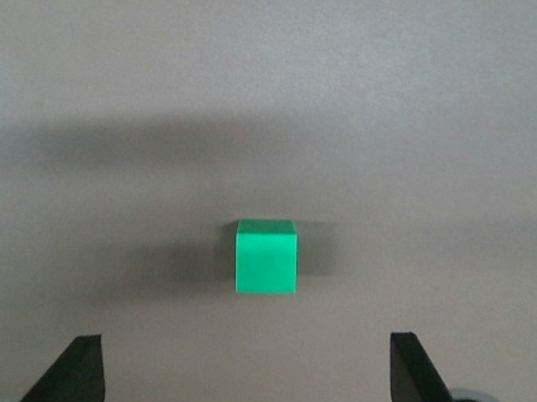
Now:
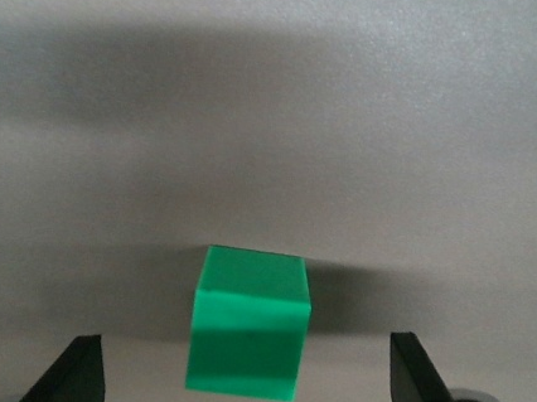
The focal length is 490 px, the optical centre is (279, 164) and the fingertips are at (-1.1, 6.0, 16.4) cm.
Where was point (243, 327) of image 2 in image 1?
[263, 250]
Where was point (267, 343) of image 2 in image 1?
[278, 259]
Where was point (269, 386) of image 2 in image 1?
[282, 284]
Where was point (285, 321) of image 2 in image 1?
[286, 246]
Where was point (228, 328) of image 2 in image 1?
[255, 251]
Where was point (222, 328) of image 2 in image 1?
[252, 251]
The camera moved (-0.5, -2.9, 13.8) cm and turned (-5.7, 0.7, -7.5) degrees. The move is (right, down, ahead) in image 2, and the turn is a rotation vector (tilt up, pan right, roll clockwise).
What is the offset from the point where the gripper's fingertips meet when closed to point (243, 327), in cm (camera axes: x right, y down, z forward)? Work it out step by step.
Same point in image 1: (263, 250)
Lens distortion: small
Without the rotation = (263, 250) rotated by (5.7, -0.7, 7.5) degrees = (249, 197)
Parallax in y = 197 - 327 = -130 px
Pixels from centre = 197 - 164 = 33 px
Depth = (focal length * move down - pixels from centre * move ahead) / parallax = (490 * (-2.9) - 33 * 13.8) / (-130) = (-1421 - 455.4) / (-130) = -1876.4 / (-130) = 14.4 cm
Right of the camera = (x - centre x) * depth / focal length = (243 - 279) * 14.4 / 490 = -1.1 cm
Down from the camera = (y - centre y) * depth / focal length = (327 - 164) * 14.4 / 490 = 4.8 cm
Offset = (right, down, depth) - fingertips = (-1.1, 4.8, 14.4) - (-1.1, 6.0, 16.4) = (0.0, -1.2, -2.0) cm
Would the fingertips close on that exact spot? maybe
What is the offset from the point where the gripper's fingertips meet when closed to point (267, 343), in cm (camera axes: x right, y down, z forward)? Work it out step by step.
Same point in image 1: (278, 259)
Lens distortion: small
Without the rotation = (278, 259) rotated by (5.7, -0.7, 7.5) degrees = (263, 208)
Parallax in y = 208 - 343 = -135 px
Pixels from centre = 208 - 164 = 44 px
Depth = (focal length * move down - pixels from centre * move ahead) / parallax = (490 * (-2.9) - 44 * 13.8) / (-135) = (-1421 - 607.2) / (-135) = -2028.2 / (-135) = 15.0 cm
Right of the camera = (x - centre x) * depth / focal length = (267 - 279) * 15.0 / 490 = -0.4 cm
Down from the camera = (y - centre y) * depth / focal length = (343 - 164) * 15.0 / 490 = 5.5 cm
Offset = (right, down, depth) - fingertips = (-0.4, 5.5, 15.0) - (-1.1, 6.0, 16.4) = (0.7, -0.5, -1.4) cm
Would the fingertips close on that exact spot? yes
